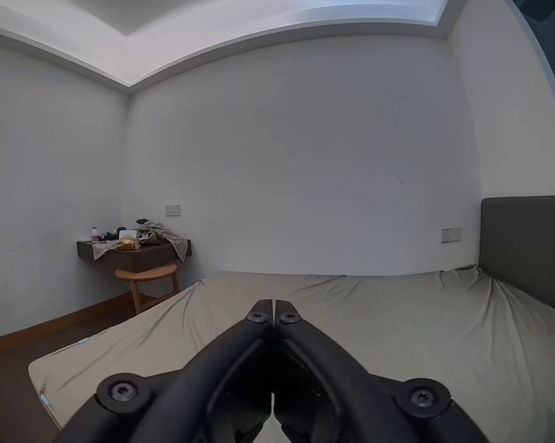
Of the spot at (266, 262) and the spot at (410, 189), the one nearer the lens is the spot at (410, 189).
In camera coordinates, the spot at (110, 206) has a depth of 1.84 metres.
Measured from the camera, the spot at (305, 279) is 1.43 metres away.
The spot at (230, 49) sits 1.46 metres from the camera.
Of the two, the spot at (375, 223) and the spot at (124, 70), the farther is the spot at (124, 70).
